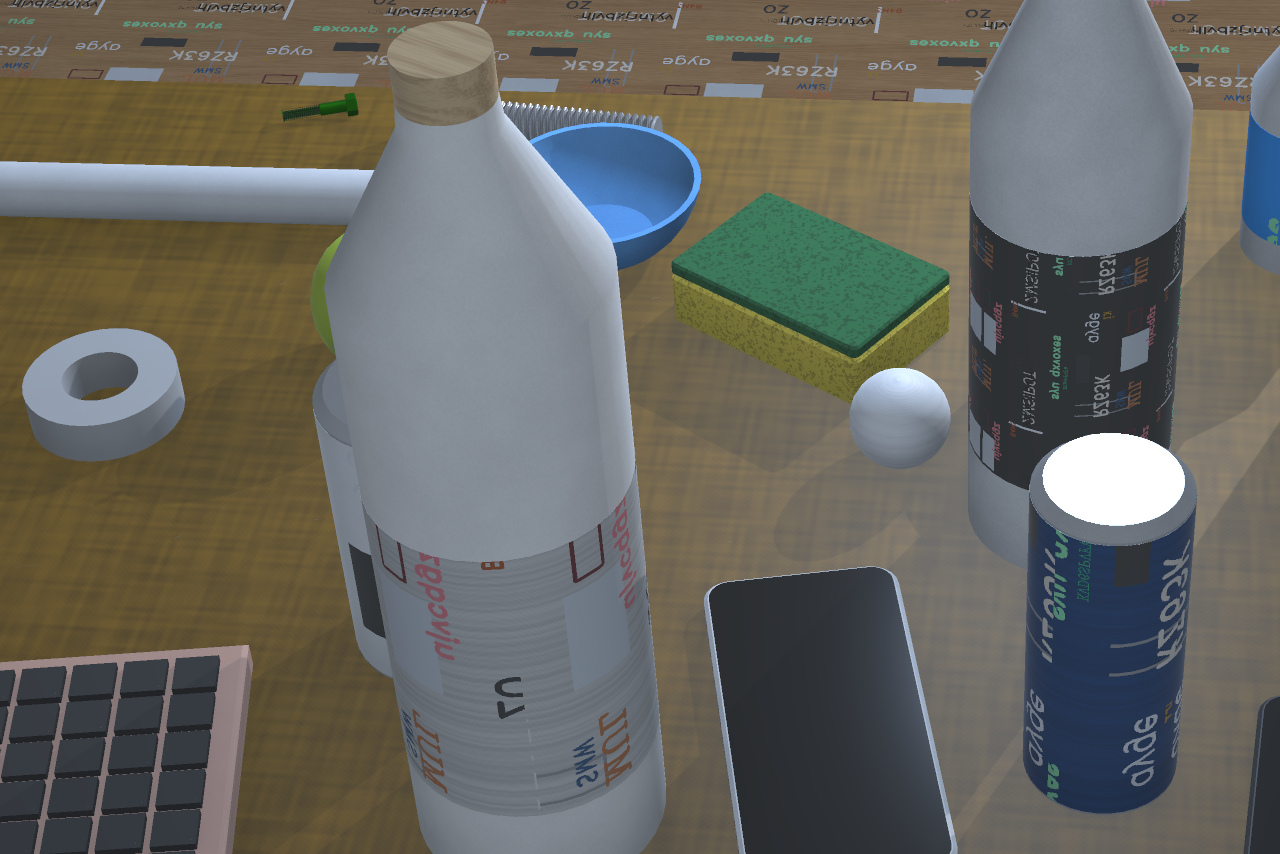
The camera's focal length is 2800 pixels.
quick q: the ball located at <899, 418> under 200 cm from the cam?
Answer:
yes
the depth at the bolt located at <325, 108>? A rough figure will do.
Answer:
approximately 133 cm
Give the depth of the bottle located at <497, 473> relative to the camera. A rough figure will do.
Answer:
approximately 83 cm
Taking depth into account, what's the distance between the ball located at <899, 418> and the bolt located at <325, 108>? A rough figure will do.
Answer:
approximately 38 cm
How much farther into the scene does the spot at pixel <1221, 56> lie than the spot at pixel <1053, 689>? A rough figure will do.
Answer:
approximately 189 cm
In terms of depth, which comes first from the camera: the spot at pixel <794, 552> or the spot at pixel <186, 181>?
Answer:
the spot at pixel <794, 552>
